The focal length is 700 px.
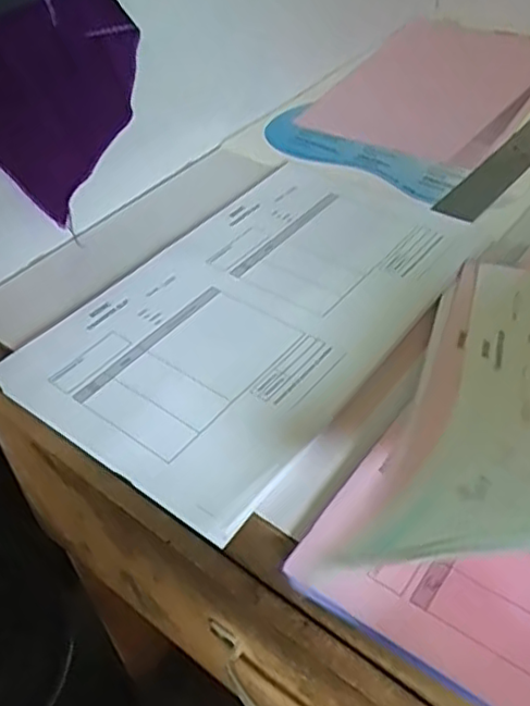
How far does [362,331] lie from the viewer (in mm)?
524

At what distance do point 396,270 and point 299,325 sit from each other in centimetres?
10.2

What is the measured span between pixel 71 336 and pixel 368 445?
236mm

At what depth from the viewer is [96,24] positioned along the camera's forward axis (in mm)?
545

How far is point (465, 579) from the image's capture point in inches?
14.75

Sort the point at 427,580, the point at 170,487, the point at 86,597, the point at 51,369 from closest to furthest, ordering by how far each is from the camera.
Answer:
the point at 427,580 < the point at 170,487 < the point at 51,369 < the point at 86,597

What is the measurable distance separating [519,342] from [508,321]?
21 mm

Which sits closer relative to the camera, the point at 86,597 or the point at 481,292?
the point at 481,292

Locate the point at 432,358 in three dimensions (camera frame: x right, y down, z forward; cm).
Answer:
(11.9, 0.4, 49.3)

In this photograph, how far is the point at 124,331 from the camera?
531 millimetres

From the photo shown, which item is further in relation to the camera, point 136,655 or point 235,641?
point 136,655

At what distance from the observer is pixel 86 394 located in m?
0.490

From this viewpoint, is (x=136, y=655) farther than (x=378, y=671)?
Yes

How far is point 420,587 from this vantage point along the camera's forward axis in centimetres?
37.2

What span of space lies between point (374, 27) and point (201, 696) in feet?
3.239

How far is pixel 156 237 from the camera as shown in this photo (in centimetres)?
62.0

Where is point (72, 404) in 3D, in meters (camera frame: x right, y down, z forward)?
(-0.133, 0.035, 0.488)

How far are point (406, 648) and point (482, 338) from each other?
22.6 cm

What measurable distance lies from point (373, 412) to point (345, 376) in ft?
0.113

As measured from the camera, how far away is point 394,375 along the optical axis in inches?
19.42

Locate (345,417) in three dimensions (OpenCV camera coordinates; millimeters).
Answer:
(54, 43, 469)

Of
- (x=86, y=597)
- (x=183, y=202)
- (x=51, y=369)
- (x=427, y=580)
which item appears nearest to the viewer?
(x=427, y=580)

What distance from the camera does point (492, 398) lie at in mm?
453
